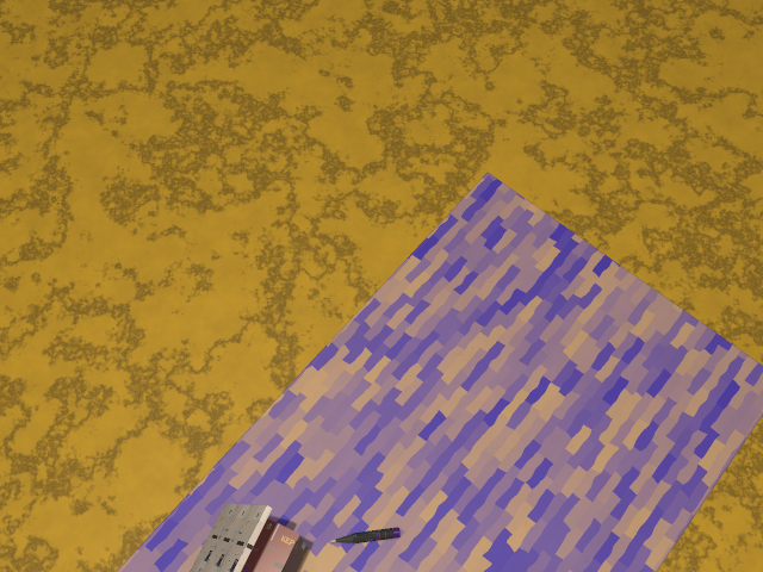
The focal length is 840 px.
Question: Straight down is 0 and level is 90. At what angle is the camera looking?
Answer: 24°.

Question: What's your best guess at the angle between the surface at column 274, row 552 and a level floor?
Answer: 0°.

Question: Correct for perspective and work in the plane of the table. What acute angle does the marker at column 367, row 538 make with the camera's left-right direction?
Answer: 7°.

